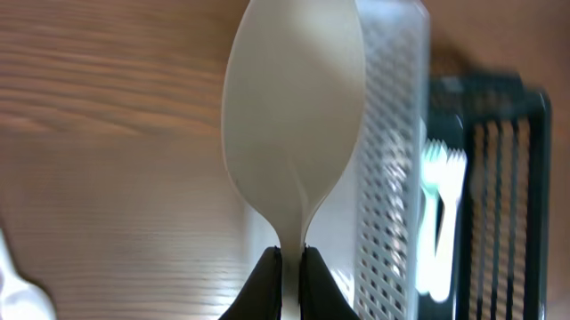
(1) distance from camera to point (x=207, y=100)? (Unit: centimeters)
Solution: About 28.0 cm
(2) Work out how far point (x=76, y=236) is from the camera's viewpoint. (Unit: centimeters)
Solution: About 25.9 cm
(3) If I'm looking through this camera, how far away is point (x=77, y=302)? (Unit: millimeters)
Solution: About 259 mm
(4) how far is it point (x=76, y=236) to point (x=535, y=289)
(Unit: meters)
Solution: About 0.407 m
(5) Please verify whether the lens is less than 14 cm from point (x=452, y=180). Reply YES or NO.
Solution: NO
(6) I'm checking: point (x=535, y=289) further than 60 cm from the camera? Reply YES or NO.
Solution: NO
